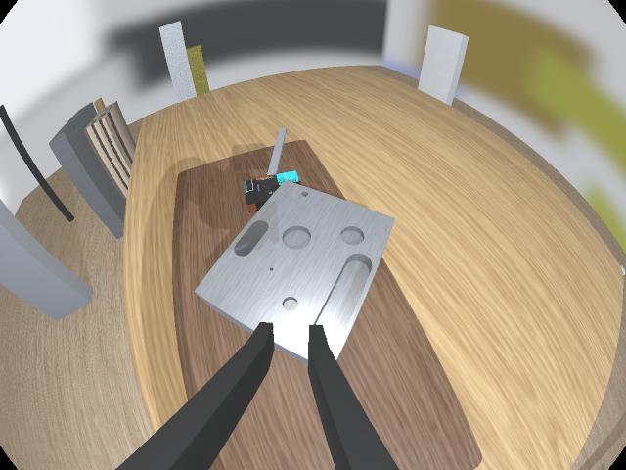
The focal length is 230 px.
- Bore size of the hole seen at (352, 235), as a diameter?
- 2.8 centimeters
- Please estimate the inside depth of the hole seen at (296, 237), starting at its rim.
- 0.9 centimeters
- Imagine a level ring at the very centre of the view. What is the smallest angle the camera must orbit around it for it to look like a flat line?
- 53°
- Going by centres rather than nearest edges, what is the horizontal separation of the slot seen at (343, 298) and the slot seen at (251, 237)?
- 13.0 centimeters
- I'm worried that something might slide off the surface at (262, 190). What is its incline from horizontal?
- 0°
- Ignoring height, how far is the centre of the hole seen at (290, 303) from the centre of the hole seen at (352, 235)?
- 11.0 centimeters
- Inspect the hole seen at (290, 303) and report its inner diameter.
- 1.6 centimeters
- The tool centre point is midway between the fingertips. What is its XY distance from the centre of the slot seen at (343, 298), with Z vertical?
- 7.5 centimeters
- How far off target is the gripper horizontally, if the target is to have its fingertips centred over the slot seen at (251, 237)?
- 15.4 centimeters
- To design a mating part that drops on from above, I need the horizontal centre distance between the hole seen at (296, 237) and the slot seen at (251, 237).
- 5.5 centimeters
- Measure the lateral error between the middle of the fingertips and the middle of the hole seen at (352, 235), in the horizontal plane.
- 15.3 centimeters
